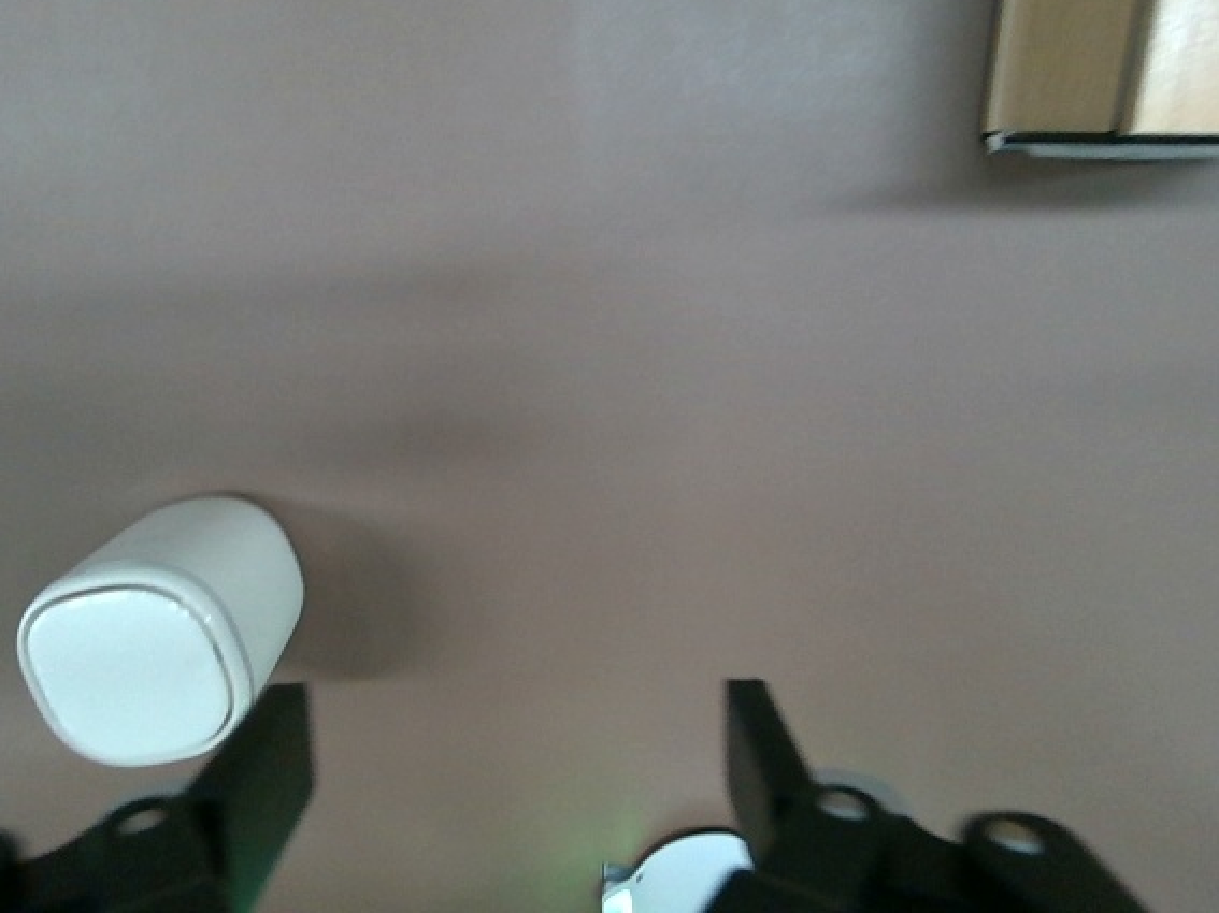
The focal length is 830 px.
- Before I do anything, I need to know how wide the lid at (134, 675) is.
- 125 mm.
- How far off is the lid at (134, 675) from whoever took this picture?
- 484 mm.
